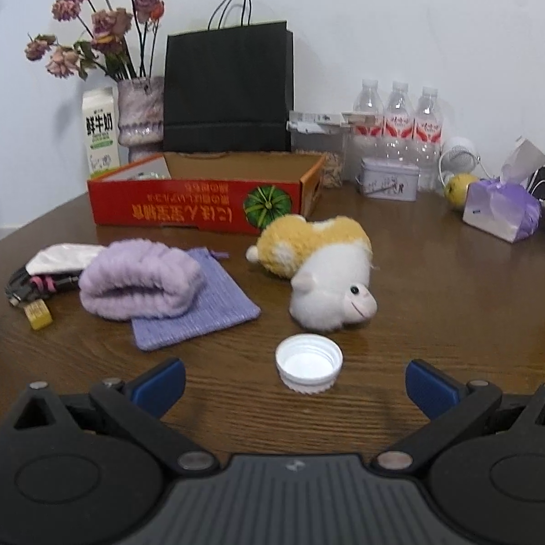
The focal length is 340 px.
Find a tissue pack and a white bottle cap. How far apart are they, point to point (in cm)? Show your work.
Tissue pack: pixel (500, 210), depth ≈ 44.3 cm
White bottle cap: pixel (308, 360), depth ≈ 20.7 cm
Offset across the image ≈ 34.1 cm
Depth offset = 44.3 - 20.7 = 23.6 cm
Straight-line distance = √(offset across the image² + depth offset²) = √(34.1² + 23.6²) = 41.5 cm
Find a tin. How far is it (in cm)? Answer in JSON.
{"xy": [389, 178], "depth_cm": 57.9}
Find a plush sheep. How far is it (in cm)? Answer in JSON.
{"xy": [322, 272], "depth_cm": 24.7}
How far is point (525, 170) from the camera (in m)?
0.446
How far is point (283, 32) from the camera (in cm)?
48.5
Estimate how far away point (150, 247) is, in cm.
26.3
